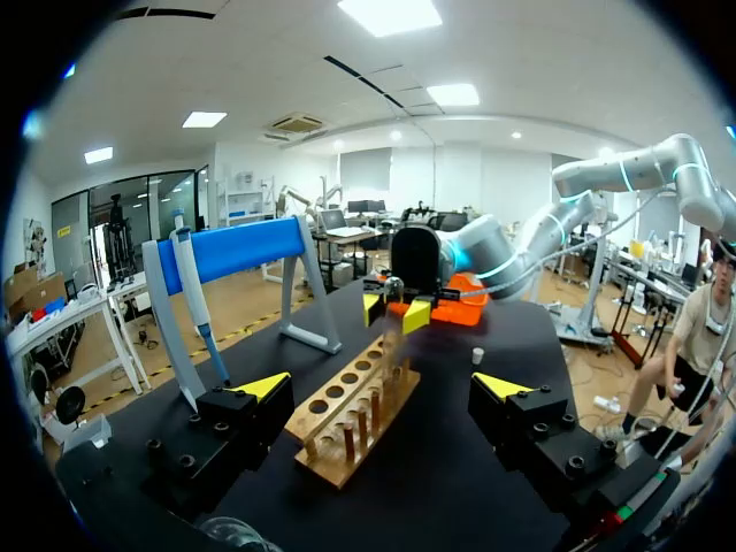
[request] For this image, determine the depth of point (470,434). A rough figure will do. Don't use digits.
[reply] twenty-eight centimetres
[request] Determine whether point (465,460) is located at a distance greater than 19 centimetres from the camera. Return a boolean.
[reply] true
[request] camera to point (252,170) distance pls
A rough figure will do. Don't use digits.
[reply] four hundred eight centimetres
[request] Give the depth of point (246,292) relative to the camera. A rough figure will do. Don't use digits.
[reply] two hundred eighty-nine centimetres
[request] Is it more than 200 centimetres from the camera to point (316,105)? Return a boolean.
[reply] true
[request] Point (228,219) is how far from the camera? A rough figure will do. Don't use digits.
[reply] three hundred sixty-four centimetres
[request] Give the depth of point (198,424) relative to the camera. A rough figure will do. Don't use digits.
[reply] six centimetres
